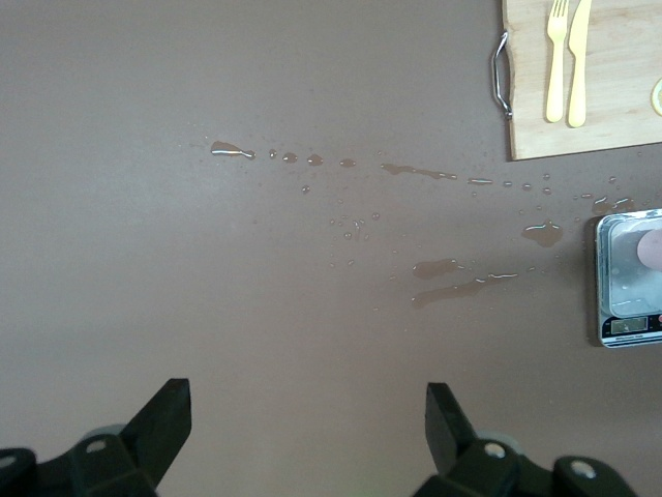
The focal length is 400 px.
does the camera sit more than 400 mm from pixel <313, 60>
Yes
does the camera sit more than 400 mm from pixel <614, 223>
Yes
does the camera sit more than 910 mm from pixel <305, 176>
No
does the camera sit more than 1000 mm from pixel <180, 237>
No
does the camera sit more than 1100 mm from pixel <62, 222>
No
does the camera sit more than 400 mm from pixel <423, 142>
Yes
